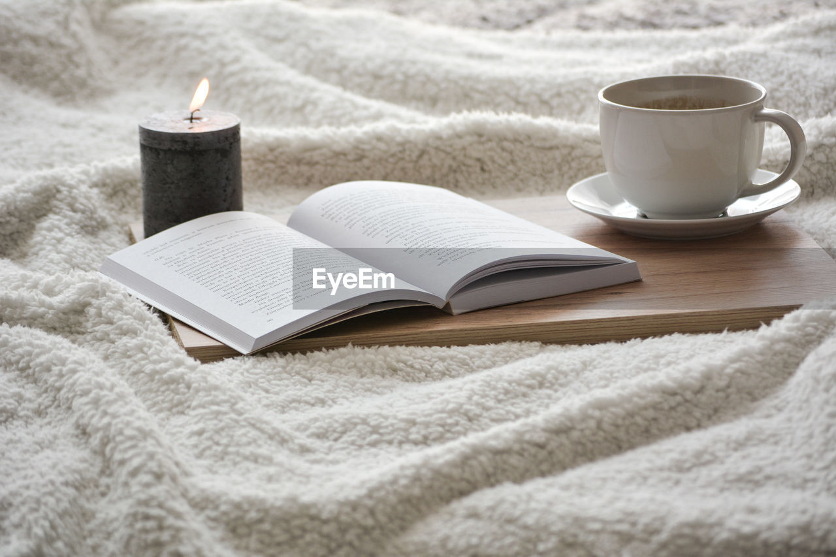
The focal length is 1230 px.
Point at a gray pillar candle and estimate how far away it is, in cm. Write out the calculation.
Location: (188, 167)
Endpoints: (148, 236), (213, 110)
Size in the image = √((213 − 148)² + (236 − 110)²) = 142 px
Actual size ≈ 9.0 cm
Distance = focal length × actual size ÷ size in the image = 1230 × 9.0 ÷ 142 = 78.0 cm
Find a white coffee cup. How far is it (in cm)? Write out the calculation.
Location: (690, 142)
Endpoints: (601, 140), (805, 145)
Size in the image = √((805 − 601)² + (145 − 140)²) = 204 px
Actual size ≈ 12.3 cm
Distance = focal length × actual size ÷ size in the image = 1230 × 12.3 ÷ 204 = 74.2 cm
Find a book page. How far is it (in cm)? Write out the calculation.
Location: (432, 233)
Endpoints: (293, 213), (620, 258)
Size in the image = √((620 − 293)² + (258 − 213)²) = 330 px
Actual size ≈ 19.7 cm
Distance = focal length × actual size ÷ size in the image = 1230 × 19.7 ÷ 330 = 73.4 cm
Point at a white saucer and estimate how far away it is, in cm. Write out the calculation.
Location: (678, 230)
Endpoints: (569, 202), (797, 198)
Size in the image = √((797 − 569)² + (202 − 198)²) = 228 px
Actual size ≈ 14.3 cm
Distance = focal length × actual size ÷ size in the image = 1230 × 14.3 ÷ 228 = 77.1 cm
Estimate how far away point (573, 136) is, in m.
0.917
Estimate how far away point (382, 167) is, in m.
0.917
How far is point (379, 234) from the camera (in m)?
0.740
